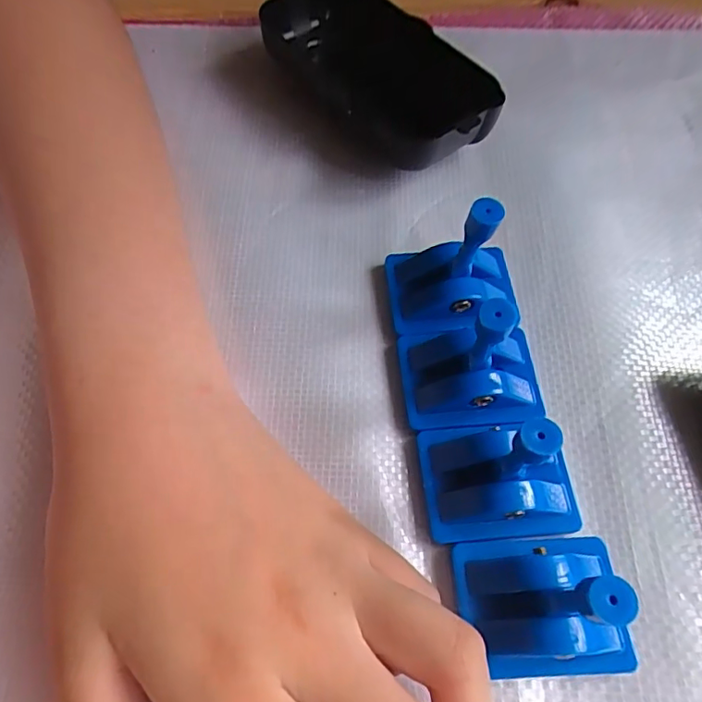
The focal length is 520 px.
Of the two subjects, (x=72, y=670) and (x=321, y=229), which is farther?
(x=321, y=229)

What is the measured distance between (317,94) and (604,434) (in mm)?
182

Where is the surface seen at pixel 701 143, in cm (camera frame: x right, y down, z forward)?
(15.3, -9.0, 24.0)

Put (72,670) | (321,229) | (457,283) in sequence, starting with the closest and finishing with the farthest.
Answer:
(72,670) → (457,283) → (321,229)

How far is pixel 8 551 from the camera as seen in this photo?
0.146m

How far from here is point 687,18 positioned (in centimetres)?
28.8

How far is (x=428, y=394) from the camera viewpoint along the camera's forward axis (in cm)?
16.6

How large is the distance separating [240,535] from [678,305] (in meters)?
0.176

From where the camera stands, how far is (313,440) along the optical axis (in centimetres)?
16.5

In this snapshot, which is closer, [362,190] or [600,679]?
[600,679]

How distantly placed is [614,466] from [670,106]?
0.601 feet

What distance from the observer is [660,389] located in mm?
179

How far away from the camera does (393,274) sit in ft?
0.642

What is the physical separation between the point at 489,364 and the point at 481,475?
0.111ft

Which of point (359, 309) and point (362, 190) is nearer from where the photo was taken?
point (359, 309)

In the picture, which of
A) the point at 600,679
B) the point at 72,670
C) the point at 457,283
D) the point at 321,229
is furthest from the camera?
the point at 321,229

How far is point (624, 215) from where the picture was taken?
21.8cm

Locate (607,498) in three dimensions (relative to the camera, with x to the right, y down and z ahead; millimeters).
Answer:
(78, 45, 161)

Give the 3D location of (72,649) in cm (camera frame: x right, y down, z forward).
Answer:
(-6.1, 6.5, 10.7)

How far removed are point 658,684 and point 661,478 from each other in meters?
0.057

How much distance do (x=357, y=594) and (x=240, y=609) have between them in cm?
2.7

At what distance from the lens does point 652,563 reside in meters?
0.151

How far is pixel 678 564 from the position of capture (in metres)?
0.151
